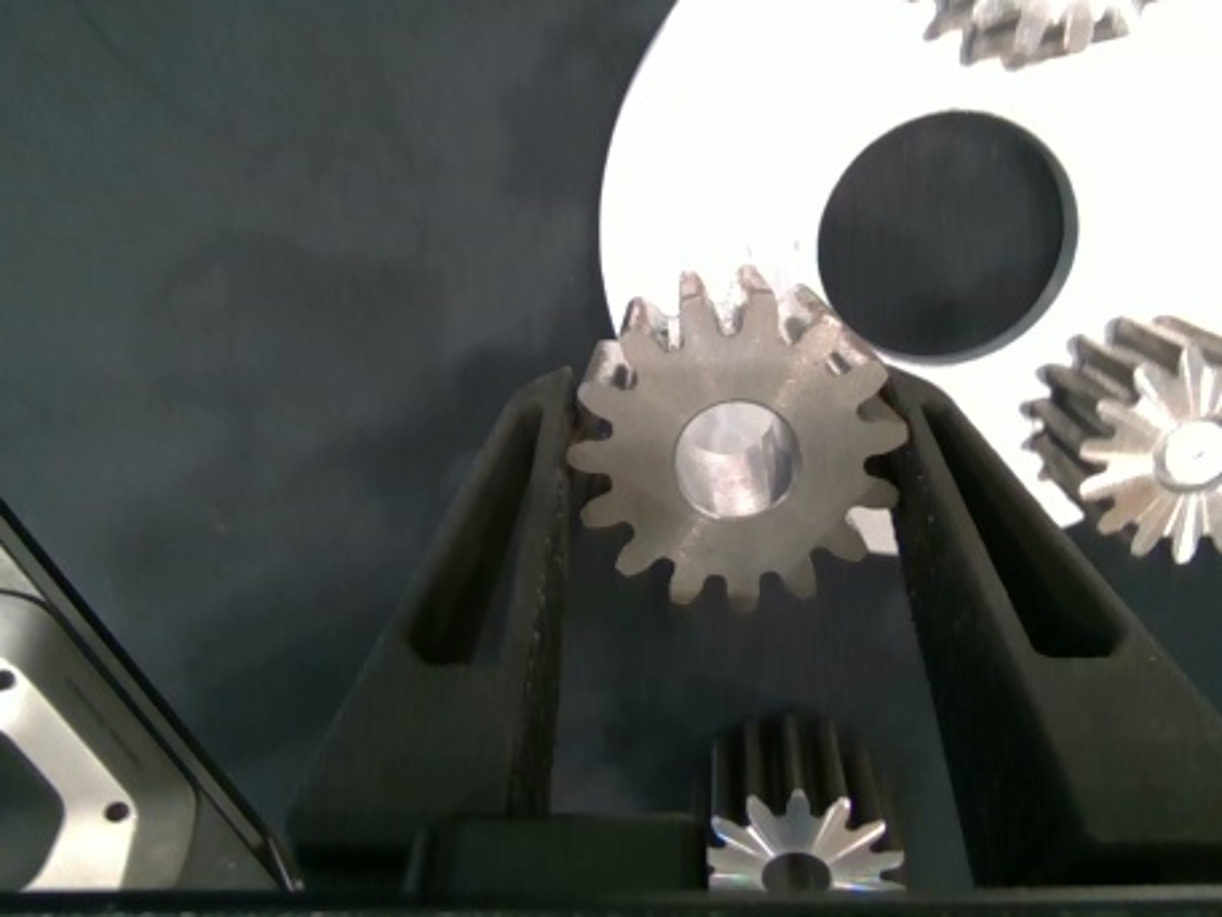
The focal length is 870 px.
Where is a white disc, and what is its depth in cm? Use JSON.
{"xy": [795, 65], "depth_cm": 15.9}
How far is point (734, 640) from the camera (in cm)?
21.0
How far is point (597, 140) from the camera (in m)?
0.173
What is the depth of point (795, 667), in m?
0.211
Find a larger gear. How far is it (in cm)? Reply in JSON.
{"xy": [728, 394], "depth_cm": 10.4}
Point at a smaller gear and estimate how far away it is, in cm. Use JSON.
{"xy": [1169, 445], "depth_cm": 15.1}
